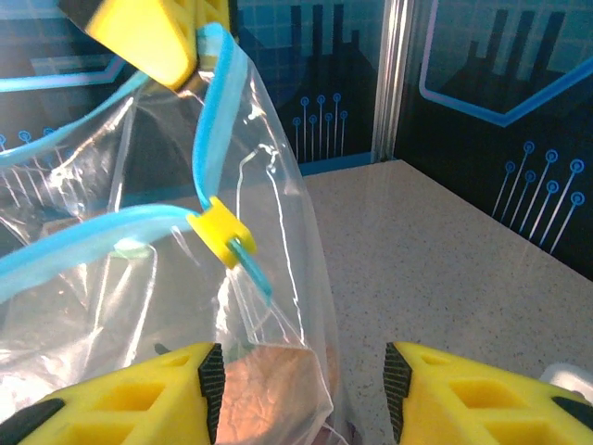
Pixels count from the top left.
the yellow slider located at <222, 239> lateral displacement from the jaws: Left: 1.8 centimetres
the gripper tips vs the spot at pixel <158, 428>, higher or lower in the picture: Higher
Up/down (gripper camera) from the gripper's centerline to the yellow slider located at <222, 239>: Up
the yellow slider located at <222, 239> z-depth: 8.0 centimetres
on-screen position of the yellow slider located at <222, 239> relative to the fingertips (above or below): Above
